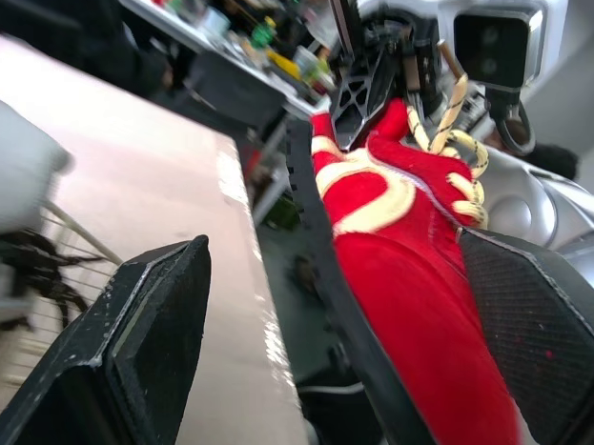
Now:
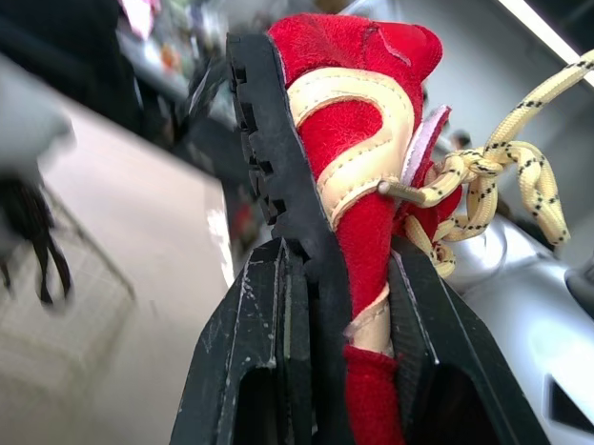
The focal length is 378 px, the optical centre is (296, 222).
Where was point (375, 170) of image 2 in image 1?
moved
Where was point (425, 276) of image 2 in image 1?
on the gripper
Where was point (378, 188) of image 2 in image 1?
moved
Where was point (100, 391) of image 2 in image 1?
hidden
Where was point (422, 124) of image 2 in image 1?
moved
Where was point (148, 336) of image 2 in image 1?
hidden
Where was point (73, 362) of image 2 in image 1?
hidden
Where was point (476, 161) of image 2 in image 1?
moved
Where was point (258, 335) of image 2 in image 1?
on the gripper
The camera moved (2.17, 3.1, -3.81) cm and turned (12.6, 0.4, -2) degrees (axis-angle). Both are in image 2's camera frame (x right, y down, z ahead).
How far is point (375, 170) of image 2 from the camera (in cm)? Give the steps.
Same point in image 1: it moved, so can't triangulate
Depth by eye: about 8.5 cm
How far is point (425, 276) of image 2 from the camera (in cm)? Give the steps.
Same point in image 1: it moves with the camera, so can't triangulate
Depth by eye: about 7.1 cm
